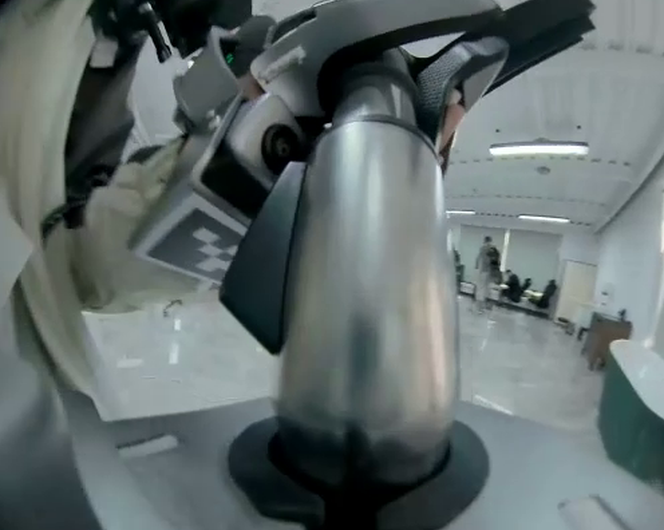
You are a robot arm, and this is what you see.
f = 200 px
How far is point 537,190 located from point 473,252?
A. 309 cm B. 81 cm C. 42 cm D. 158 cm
A. 309 cm
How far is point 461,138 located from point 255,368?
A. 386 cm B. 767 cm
A. 386 cm
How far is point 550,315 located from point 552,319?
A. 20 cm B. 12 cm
B. 12 cm
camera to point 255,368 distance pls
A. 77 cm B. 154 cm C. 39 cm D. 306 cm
B. 154 cm
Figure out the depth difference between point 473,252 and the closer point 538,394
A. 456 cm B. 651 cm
A. 456 cm
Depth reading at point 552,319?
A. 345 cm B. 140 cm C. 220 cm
A. 345 cm
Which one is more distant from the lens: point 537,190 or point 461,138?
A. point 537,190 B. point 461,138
A. point 537,190
